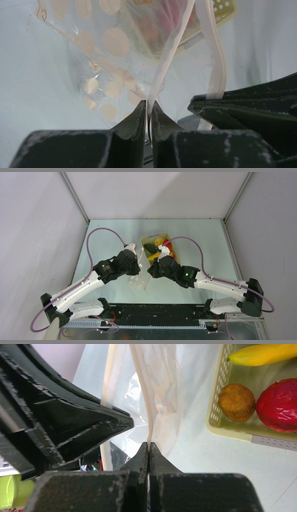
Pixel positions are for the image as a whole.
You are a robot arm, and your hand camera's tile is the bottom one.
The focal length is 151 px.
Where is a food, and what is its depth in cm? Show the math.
Location: (238, 402)
Opposite edges: (220, 392), (253, 412)
Span in the image = sqrt((253 - 220)**2 + (412 - 392)**2) = 39 px
Physical span ~ 6.1 cm
Depth = focal length * physical span / span in the image = 151 * 6.1 / 39 = 23.6 cm
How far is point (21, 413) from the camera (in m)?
0.092
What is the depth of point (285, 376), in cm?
24.8
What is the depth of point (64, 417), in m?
0.122
